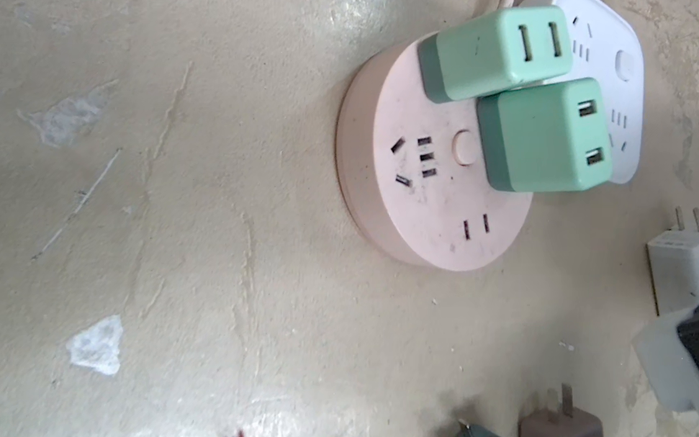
> Nearer to camera: the spot at pixel (409,401), or the white plug at (691,263)?
the spot at pixel (409,401)
> How much distance separates the camera from the spot at pixel (633,364)?
~0.343 m
> The spot at pixel (131,264) is how far from the camera?
~0.171 m
> hey which is further back, the spot at pixel (115,280) or the spot at pixel (324,106)
the spot at pixel (324,106)
